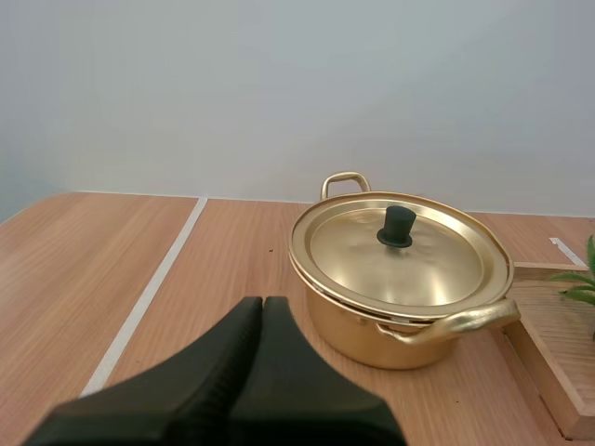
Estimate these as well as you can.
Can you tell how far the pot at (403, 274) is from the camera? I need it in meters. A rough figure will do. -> 0.25
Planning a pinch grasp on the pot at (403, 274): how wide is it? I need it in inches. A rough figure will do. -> 6
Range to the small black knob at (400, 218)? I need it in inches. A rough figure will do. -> 11
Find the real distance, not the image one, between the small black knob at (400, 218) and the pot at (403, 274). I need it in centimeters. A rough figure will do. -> 4
